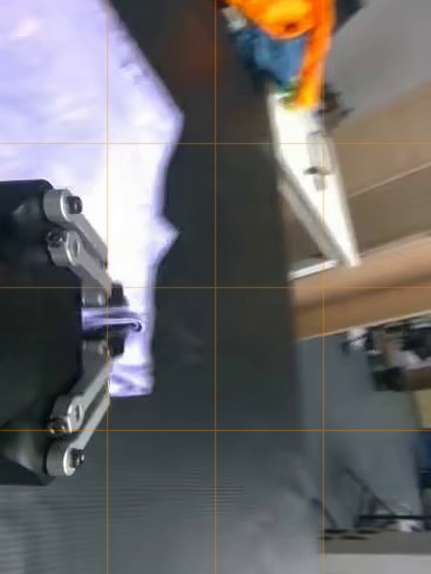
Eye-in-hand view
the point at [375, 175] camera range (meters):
2.2
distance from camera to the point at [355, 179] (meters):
2.3
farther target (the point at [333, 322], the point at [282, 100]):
point at [333, 322]
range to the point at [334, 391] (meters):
3.3
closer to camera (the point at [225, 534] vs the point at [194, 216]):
point at [225, 534]
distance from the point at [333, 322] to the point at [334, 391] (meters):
1.3
